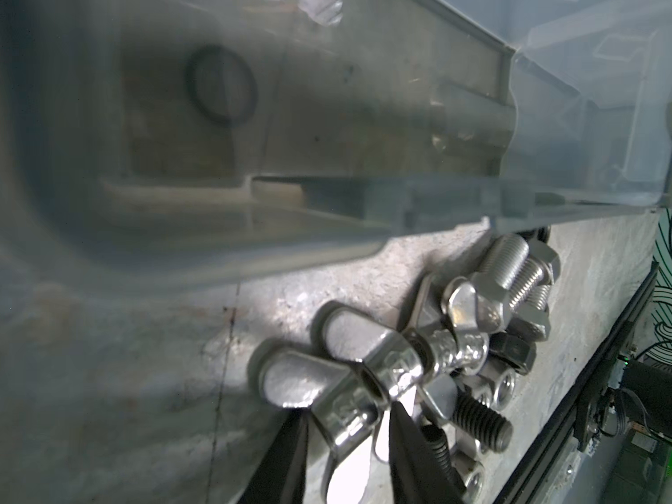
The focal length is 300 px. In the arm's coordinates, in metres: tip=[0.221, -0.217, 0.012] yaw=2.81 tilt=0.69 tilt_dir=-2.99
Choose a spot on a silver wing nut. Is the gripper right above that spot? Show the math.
Silver wing nut: at (356, 400)
Where the gripper would land: (345, 417)
Gap right in the picture ≈ 0.001 m
Gap up in the picture ≈ 0.007 m
Picture right, in the arm's axes = (cos(yaw), sin(yaw)) = (cos(2.81), sin(2.81)) = (-0.946, 0.326)
Picture up, in the arm's axes = (-sin(yaw), cos(yaw)) = (-0.326, -0.946)
Move = gap right × picture right + gap up × picture up = 0.001 × (-0.946, 0.326) + 0.007 × (-0.326, -0.946) = (-0.003, -0.006) m
New position = tip + move = (0.221, -0.217) + (-0.003, -0.006) = (0.218, -0.223) m
Length of the move = √((-0.003)² + (-0.006)²) = 0.007 m
Lined up (within 0.02 m)? 0.007 < 0.02, so yes
